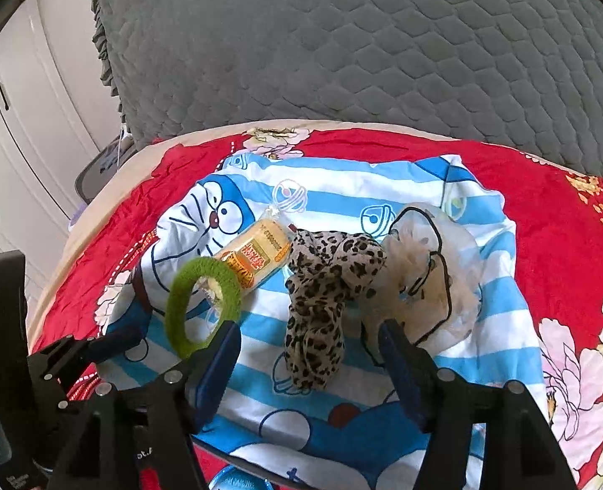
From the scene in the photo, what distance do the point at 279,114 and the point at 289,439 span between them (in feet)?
1.605

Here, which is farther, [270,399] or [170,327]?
[170,327]

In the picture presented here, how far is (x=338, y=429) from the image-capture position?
13.5 cm

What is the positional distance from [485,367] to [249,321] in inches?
7.09

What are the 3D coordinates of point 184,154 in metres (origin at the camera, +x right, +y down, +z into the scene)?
(-0.212, -0.165, 0.411)

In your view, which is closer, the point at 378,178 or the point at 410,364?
the point at 410,364

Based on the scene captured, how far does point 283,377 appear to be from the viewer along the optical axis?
6.68 inches

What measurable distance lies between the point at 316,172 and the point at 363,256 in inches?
4.51

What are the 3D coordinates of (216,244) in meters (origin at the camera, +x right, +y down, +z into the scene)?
(-0.092, -0.001, 0.267)

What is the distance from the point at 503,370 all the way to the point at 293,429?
0.455ft

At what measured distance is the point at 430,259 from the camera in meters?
0.147

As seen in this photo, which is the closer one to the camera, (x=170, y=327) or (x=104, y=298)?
(x=170, y=327)

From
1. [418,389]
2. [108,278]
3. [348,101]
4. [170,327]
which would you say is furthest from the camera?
[348,101]

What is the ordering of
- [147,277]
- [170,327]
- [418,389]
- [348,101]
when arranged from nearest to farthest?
[418,389] < [170,327] < [147,277] < [348,101]

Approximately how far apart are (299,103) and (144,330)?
0.424m

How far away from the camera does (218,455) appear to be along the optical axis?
11.3 cm

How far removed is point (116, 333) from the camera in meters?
0.168

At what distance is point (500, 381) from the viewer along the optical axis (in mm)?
98

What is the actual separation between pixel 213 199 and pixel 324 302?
0.577ft

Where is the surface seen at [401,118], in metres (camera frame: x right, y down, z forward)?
(0.167, -0.217, 0.376)

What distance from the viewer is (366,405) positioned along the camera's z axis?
14.4 cm

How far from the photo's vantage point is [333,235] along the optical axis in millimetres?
186

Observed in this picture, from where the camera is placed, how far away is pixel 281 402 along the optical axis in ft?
0.519
